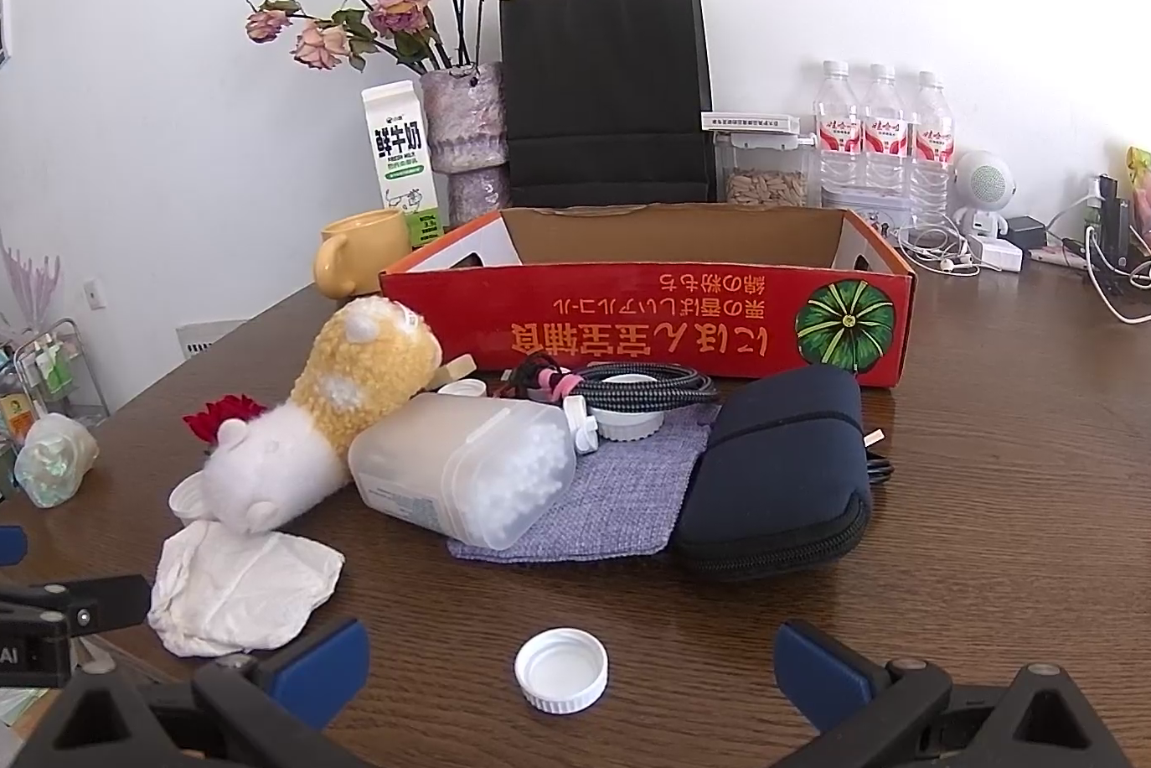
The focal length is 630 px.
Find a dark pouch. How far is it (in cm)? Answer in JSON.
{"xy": [781, 474], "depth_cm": 21.8}
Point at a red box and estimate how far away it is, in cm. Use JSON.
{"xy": [647, 320], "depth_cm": 34.8}
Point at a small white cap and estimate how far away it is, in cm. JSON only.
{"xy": [560, 670], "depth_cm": 19.6}
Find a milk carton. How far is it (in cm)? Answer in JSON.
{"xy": [401, 159], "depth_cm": 71.3}
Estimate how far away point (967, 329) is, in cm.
41.8
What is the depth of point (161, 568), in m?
0.25
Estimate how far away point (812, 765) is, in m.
0.06
